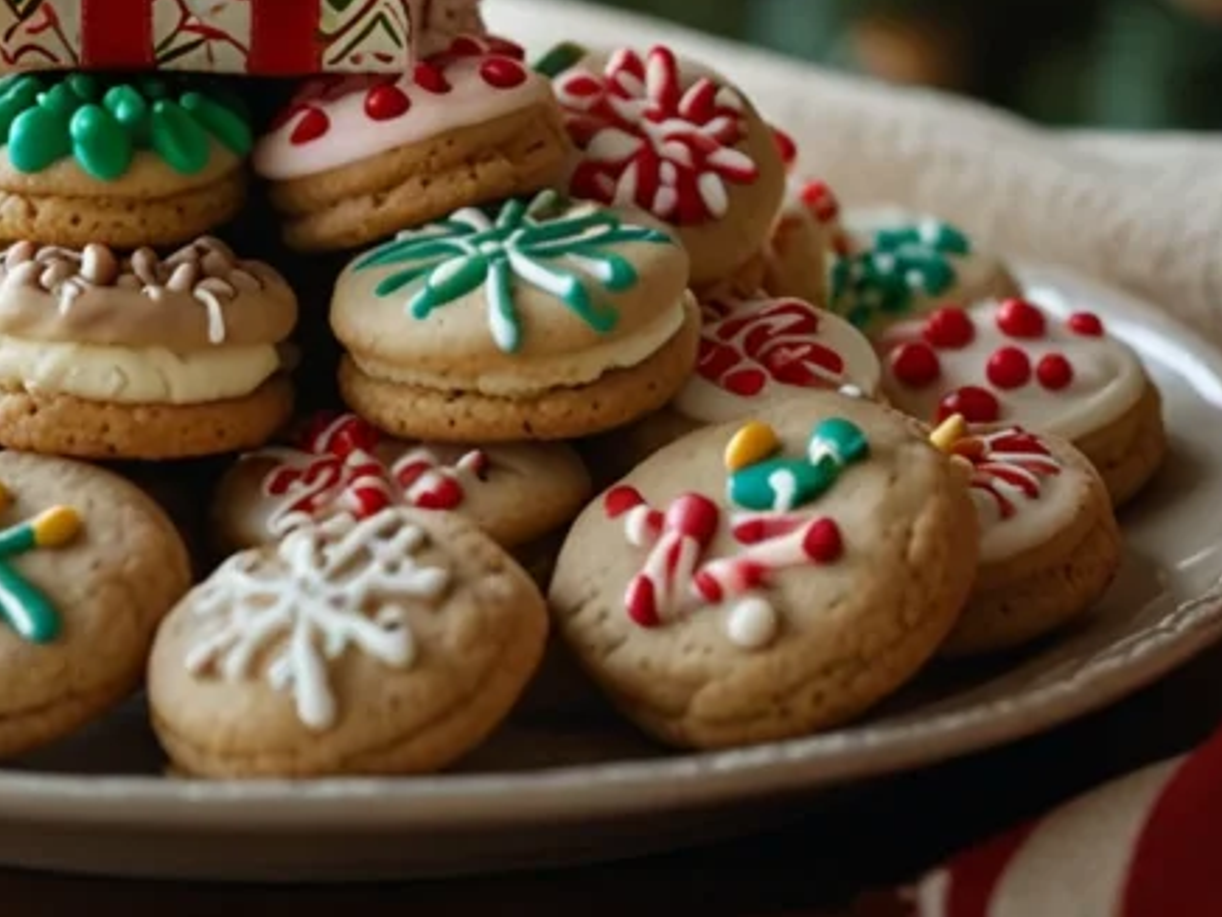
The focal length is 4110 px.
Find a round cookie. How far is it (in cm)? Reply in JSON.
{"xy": [769, 573], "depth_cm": 57.8}
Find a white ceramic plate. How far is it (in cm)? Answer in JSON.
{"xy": [264, 823], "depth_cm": 54.6}
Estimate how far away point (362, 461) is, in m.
0.61
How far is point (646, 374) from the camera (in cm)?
61.6
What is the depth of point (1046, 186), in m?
0.78
